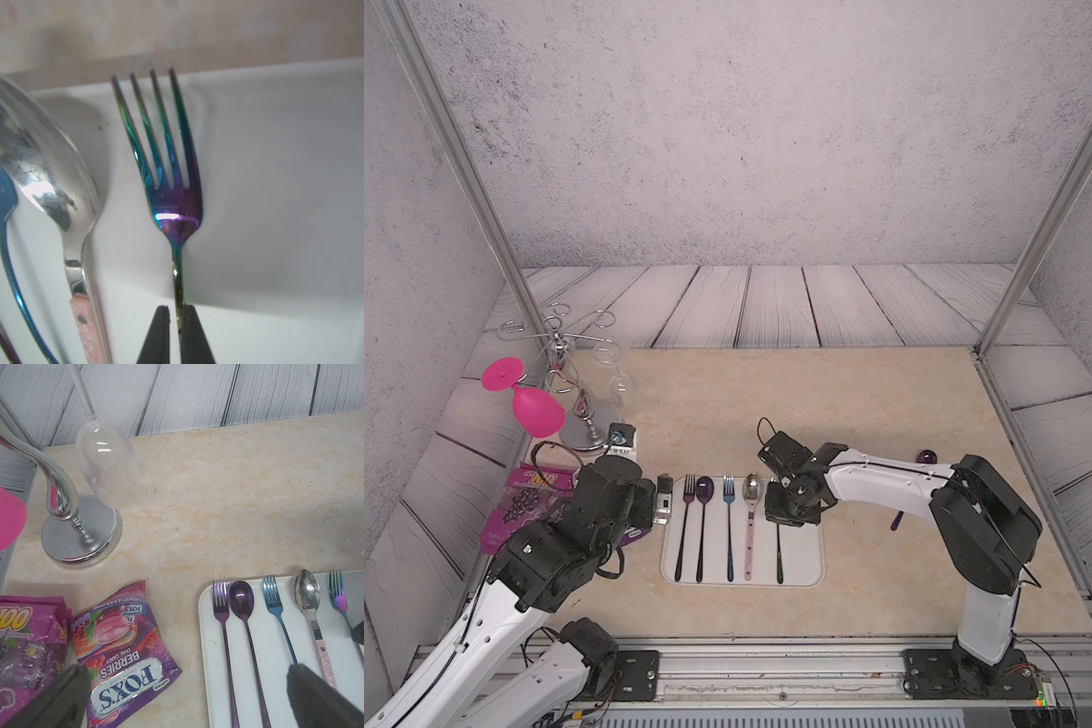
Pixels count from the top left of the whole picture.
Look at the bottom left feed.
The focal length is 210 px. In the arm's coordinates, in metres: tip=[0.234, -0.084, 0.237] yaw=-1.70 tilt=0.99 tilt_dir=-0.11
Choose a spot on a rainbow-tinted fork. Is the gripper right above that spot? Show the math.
Rainbow-tinted fork: at (338, 599)
Where the gripper would land: (184, 674)
Error right in the picture ≈ 0.233 m
Error up in the picture ≈ 0.093 m
Picture right, in the arm's axes = (cos(yaw), sin(yaw)) = (cos(-1.70), sin(-1.70)) = (-0.129, -0.992)
Picture up, in the arm's axes = (-sin(yaw), cos(yaw)) = (0.992, -0.129)
Move = error right * picture right + error up * picture up = 0.233 * (-0.129, -0.992) + 0.093 * (0.992, -0.129) = (0.062, -0.243) m
Goal = tip + move = (0.234, -0.084) + (0.062, -0.243) = (0.296, -0.327) m
Length of the move = sqrt(0.062^2 + (-0.243)^2) = 0.251 m
Lined up (within 0.02 m)? 0.251 >= 0.02, so no
